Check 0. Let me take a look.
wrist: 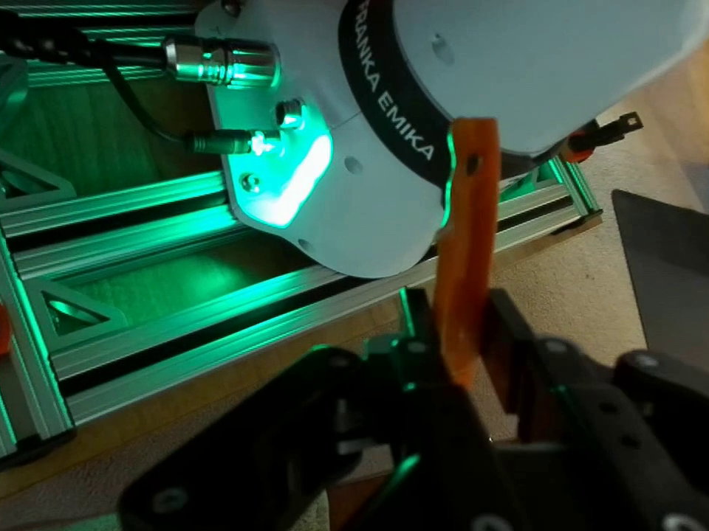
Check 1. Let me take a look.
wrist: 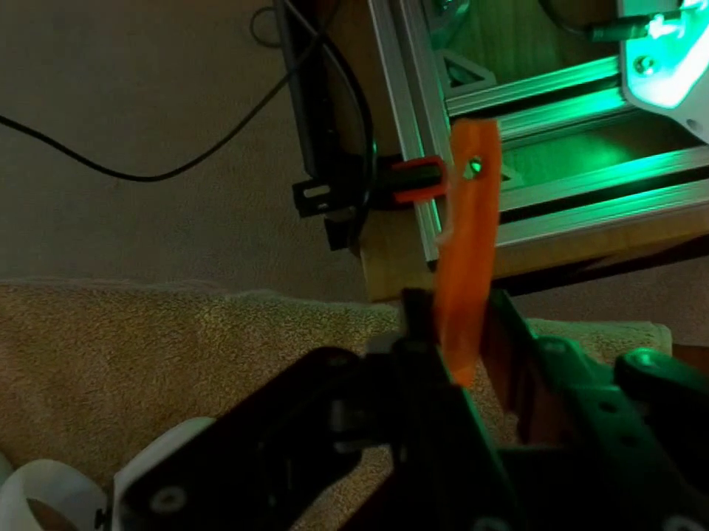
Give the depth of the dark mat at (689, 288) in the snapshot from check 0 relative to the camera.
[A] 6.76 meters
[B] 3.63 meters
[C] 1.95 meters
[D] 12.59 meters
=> C
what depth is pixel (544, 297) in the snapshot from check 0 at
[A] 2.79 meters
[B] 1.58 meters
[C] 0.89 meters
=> B
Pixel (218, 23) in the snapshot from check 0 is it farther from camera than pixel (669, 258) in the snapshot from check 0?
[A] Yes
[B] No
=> B
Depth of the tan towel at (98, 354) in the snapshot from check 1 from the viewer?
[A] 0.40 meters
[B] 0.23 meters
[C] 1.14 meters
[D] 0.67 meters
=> A
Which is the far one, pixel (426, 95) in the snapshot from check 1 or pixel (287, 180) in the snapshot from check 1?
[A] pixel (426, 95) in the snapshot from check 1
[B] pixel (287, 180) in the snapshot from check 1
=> B
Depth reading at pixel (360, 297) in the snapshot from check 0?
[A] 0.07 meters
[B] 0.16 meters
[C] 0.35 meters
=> C
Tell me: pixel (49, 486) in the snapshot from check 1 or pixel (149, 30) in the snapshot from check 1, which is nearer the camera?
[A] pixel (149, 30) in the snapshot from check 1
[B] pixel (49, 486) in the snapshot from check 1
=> B
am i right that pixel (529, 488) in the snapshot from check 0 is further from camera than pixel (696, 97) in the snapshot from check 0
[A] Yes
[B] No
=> B
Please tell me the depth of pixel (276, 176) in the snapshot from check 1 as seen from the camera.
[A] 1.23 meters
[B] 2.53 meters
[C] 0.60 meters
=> A
